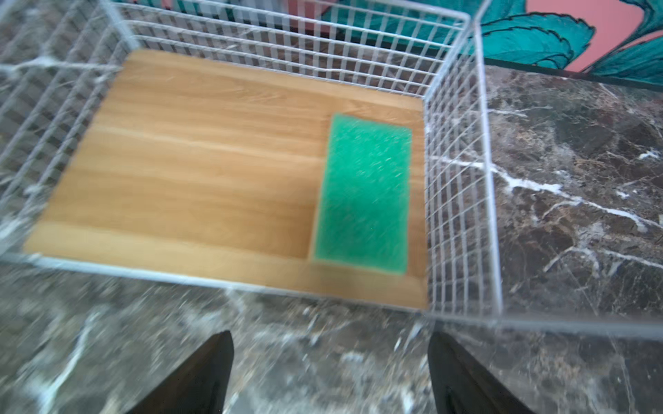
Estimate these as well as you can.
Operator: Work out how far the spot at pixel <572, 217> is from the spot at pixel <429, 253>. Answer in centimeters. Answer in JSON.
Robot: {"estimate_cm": 15.6}
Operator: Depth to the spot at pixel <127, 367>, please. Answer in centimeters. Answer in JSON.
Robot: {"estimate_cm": 16.0}
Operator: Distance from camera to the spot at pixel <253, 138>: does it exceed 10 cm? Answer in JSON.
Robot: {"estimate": true}
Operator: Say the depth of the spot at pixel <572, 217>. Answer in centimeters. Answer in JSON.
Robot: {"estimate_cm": 22.6}
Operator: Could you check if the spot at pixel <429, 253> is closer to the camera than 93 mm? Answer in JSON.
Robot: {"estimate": false}
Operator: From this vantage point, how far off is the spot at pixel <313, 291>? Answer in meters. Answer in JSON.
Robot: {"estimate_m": 0.171}
